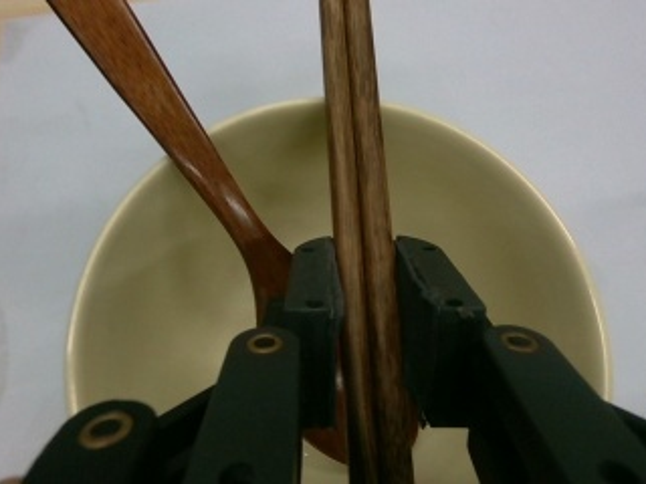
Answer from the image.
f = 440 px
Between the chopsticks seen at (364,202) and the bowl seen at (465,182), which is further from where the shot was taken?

bowl

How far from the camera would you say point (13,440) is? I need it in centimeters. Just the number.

14.8

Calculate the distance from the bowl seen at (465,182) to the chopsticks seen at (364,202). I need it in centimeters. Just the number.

4.1

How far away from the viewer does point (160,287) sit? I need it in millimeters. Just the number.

121

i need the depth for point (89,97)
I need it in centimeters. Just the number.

20.1

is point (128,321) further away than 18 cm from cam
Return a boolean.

false

